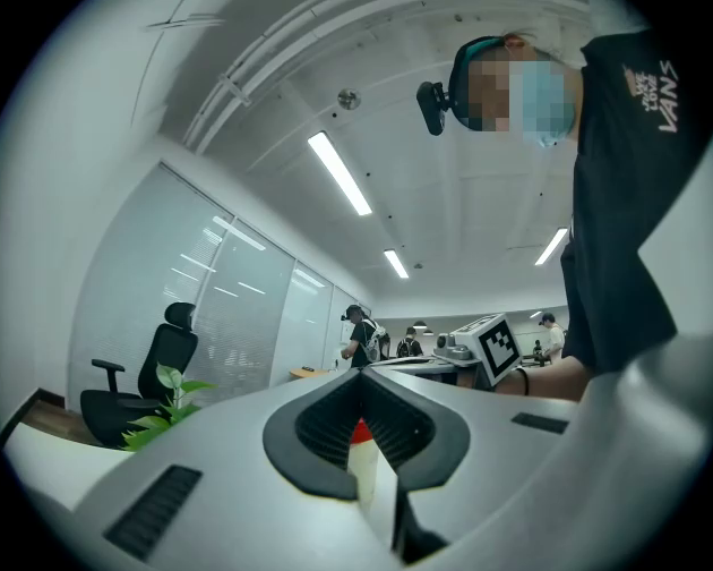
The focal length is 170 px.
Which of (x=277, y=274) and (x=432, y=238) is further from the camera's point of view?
(x=432, y=238)

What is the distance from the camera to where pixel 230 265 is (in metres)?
1.723

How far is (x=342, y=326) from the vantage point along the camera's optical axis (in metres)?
3.626

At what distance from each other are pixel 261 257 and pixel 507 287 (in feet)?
20.062

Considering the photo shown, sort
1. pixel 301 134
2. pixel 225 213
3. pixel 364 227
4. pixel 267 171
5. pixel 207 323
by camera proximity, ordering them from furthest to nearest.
pixel 364 227 → pixel 267 171 → pixel 301 134 → pixel 225 213 → pixel 207 323

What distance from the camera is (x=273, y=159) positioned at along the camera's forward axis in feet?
7.299

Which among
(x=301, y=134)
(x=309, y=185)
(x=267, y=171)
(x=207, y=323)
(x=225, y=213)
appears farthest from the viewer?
(x=309, y=185)

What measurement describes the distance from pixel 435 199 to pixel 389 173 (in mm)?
1011

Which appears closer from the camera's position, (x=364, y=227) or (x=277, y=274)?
(x=277, y=274)

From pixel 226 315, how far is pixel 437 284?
5.119m

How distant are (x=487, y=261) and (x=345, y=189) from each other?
451.2 cm

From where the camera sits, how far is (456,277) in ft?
15.674

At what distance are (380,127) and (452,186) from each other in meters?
1.532

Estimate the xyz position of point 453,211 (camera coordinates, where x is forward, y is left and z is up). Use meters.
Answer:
(2.944, -1.898, 1.455)

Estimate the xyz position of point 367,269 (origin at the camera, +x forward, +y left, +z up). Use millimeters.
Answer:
(5022, -318, 487)

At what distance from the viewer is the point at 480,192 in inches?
96.73

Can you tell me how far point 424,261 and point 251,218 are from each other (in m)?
4.285

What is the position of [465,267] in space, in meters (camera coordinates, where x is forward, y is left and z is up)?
(4.623, -3.277, 0.525)

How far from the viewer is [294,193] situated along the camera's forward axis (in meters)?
2.711

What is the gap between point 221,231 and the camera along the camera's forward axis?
162.8cm

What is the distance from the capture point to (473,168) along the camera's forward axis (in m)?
2.101

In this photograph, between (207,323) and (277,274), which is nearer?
(207,323)

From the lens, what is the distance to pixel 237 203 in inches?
70.88
